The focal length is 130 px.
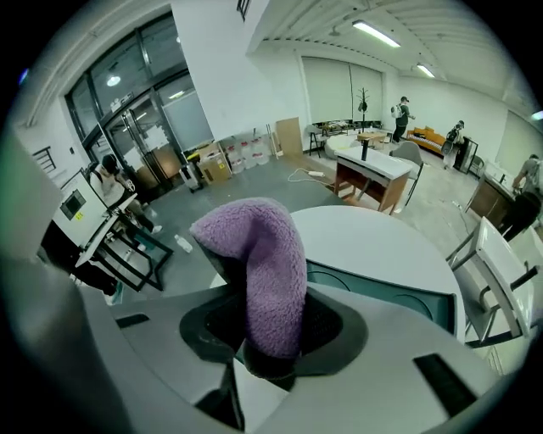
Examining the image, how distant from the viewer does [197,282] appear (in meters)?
0.93

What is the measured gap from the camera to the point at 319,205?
128.9cm

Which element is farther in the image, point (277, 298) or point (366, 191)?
point (366, 191)

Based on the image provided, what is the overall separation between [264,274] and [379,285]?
0.445ft

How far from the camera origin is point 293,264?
2.72 inches

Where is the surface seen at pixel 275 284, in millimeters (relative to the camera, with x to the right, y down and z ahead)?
(0, 38, 68)

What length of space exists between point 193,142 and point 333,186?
10.074 ft

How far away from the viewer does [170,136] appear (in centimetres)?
213.5

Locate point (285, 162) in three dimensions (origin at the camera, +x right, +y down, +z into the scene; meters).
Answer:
(0.207, -1.101, 2.393)

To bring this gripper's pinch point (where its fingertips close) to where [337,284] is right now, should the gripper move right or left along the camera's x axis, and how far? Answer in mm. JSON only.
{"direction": "right", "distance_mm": 77}

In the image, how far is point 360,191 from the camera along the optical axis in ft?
5.23

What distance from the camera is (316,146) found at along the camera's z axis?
10.008ft

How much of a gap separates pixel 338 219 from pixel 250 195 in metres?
1.55

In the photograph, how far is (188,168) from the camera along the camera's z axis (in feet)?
6.54

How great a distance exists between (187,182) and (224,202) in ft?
3.69

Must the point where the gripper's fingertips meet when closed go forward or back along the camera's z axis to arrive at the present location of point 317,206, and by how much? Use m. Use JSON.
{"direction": "forward", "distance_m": 1.181}

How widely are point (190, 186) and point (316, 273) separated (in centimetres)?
276.2

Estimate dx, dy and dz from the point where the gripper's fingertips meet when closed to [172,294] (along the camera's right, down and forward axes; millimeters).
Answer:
(-911, 635, 754)

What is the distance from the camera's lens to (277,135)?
270.3cm

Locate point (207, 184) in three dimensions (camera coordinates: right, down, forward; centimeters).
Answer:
(-138.4, -69.2, 239.7)

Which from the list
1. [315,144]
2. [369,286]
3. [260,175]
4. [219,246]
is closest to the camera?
[219,246]

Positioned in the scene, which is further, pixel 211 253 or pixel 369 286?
pixel 369 286

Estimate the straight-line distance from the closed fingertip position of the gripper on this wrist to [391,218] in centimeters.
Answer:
32.0

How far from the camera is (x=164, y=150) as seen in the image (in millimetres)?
2258

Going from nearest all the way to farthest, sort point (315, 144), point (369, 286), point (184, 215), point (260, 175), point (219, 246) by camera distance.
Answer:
point (219, 246) → point (369, 286) → point (184, 215) → point (260, 175) → point (315, 144)

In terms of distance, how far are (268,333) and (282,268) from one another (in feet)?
0.14
